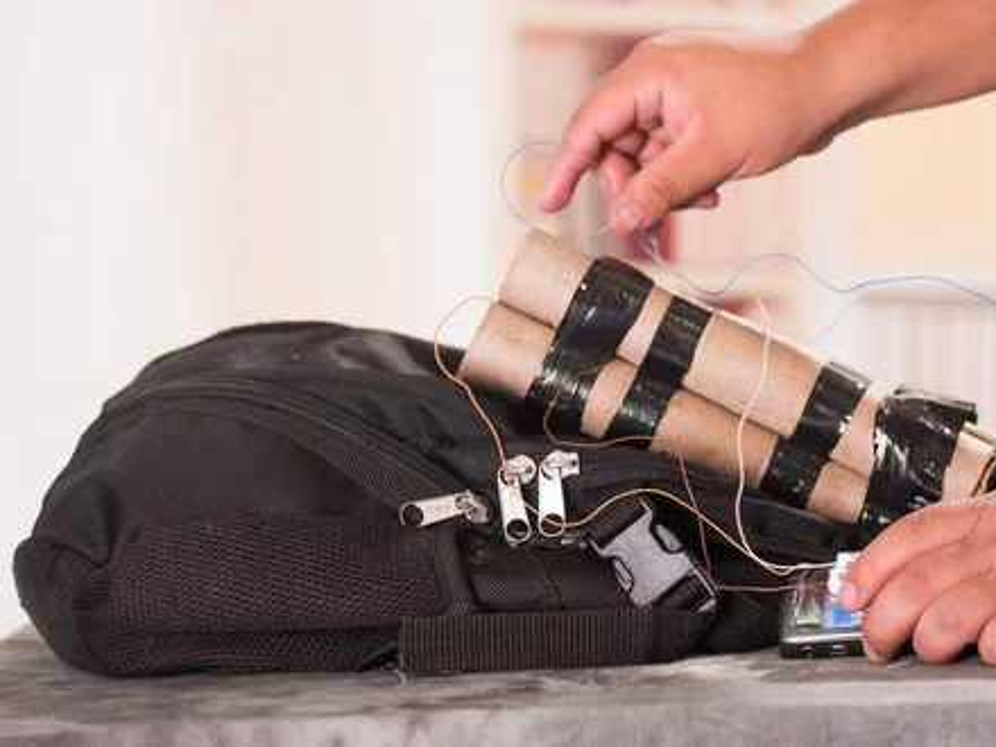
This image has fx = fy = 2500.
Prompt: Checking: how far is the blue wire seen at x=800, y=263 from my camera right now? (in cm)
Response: 115.7 centimeters

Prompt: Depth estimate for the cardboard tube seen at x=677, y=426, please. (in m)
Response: 1.161 meters

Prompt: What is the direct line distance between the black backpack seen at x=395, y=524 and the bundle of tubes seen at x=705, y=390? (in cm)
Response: 17.4 centimeters

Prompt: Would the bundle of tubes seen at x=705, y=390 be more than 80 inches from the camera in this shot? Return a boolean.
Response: false

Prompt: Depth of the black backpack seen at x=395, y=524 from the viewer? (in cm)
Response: 108.0 centimeters

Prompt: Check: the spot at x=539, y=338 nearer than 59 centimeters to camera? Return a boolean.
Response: false

